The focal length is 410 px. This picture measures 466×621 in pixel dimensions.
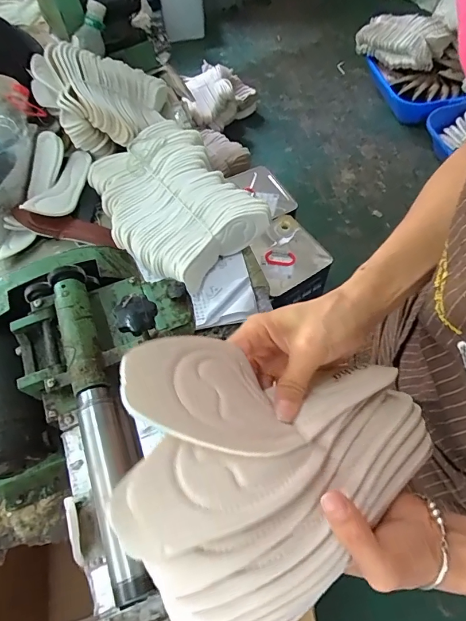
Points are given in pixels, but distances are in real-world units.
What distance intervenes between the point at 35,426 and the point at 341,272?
1.293 meters

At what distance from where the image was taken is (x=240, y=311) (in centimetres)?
68.8

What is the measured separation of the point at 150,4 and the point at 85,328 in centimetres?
260.4

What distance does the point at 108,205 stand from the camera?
0.836 metres

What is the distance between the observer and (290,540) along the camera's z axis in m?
0.232

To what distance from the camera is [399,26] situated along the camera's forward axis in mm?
1884

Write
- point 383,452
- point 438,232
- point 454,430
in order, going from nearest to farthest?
point 383,452 → point 438,232 → point 454,430

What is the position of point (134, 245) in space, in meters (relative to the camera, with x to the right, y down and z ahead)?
(-0.186, -0.122, 0.764)

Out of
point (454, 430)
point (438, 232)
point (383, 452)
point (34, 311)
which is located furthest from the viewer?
point (34, 311)

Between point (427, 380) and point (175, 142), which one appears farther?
point (175, 142)

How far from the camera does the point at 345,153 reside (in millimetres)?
1928

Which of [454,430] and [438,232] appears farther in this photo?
[454,430]

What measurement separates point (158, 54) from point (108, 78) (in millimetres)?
357

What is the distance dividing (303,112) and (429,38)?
2.059ft

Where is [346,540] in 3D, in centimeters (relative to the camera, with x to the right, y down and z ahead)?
(6.3, 12.8, 22.5)

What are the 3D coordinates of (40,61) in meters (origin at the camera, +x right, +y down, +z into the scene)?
(-0.419, -0.541, 0.883)

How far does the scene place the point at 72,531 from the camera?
1.220 ft

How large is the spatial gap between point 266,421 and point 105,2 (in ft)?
3.806

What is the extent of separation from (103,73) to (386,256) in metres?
0.829

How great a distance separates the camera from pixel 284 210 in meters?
1.365

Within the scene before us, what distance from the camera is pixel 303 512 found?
23.8 centimetres

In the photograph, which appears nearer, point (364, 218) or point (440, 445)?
point (440, 445)

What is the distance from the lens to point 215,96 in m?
1.915
